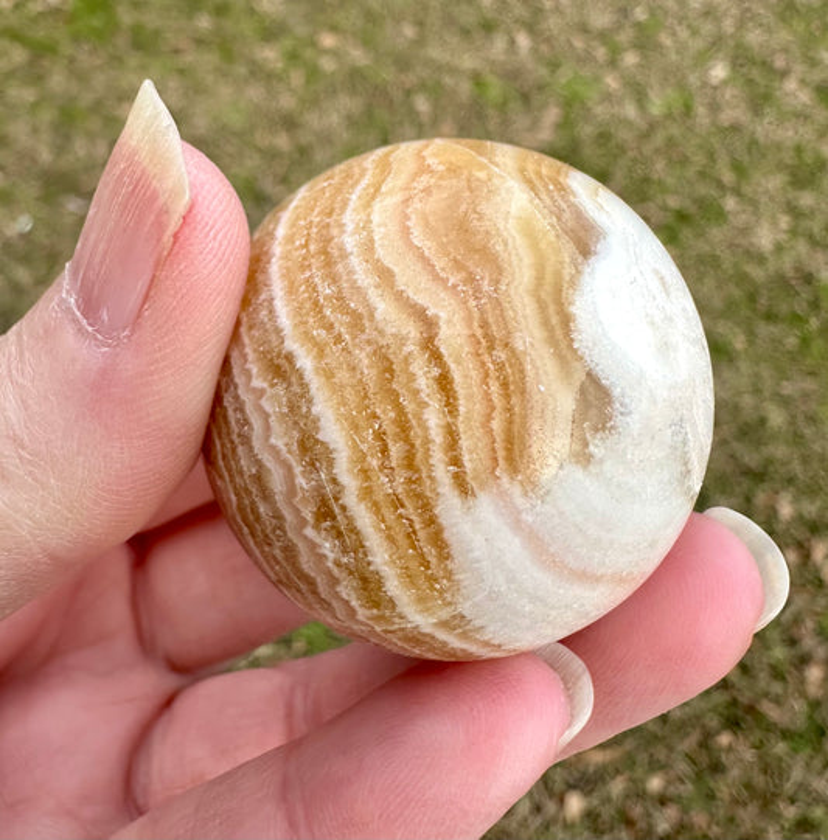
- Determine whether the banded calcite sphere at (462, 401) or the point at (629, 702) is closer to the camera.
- the banded calcite sphere at (462, 401)
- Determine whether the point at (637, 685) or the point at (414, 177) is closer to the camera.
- the point at (414, 177)
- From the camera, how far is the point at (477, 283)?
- about 0.141 m
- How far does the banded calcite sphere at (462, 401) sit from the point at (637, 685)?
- about 0.057 m
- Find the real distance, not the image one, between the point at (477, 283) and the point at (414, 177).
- about 0.015 m
